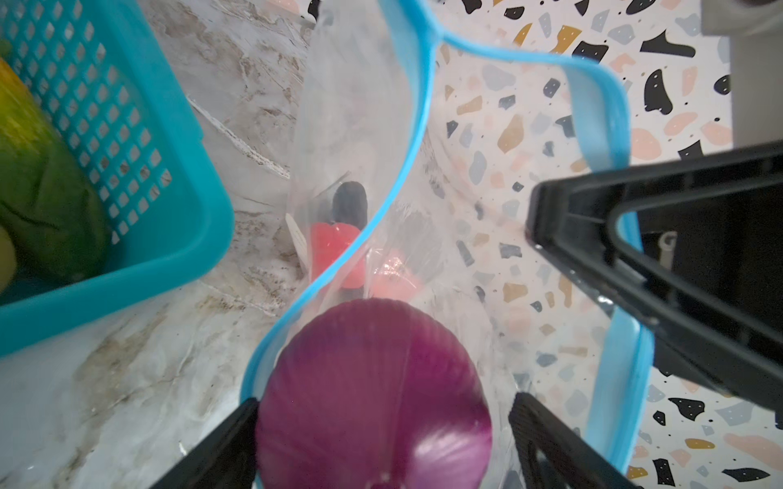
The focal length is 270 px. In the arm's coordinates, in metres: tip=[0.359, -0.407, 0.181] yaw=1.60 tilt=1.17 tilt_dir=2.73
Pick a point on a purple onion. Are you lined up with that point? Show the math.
Purple onion: at (373, 381)
Spot straight below the gripper: (384, 416)
Gap right in the image: about -0.024 m
Gap up in the image: about 0.007 m
Image right, in the arm's axes = (cos(yaw), sin(yaw)) = (cos(1.60), sin(1.60)) = (-0.029, 1.000)
Image up, in the arm's axes = (-sin(yaw), cos(yaw)) = (-1.000, -0.029)
Move = gap right * image right + gap up * image up = -0.024 * (-0.029, 1.000) + 0.007 * (-1.000, -0.029) = (-0.006, -0.024) m
Target = tip + move = (0.359, -0.407) + (-0.006, -0.024) = (0.353, -0.431) m
Distance to move = sqrt((-0.006)^2 + (-0.024)^2) = 0.025 m
Lined up (within 0.02 m)? 0.025 >= 0.02, so no
